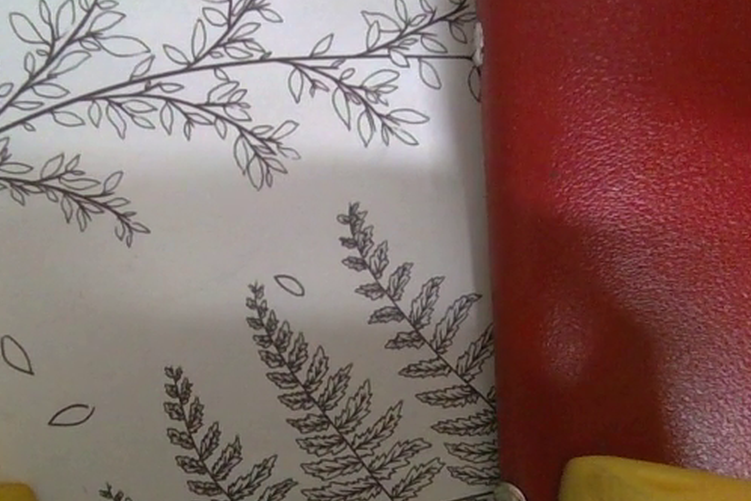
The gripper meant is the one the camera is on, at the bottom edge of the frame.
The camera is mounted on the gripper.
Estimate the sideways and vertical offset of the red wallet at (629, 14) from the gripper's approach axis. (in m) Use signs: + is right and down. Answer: [+0.044, -0.068]
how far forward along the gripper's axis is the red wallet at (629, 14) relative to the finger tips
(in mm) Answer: 19
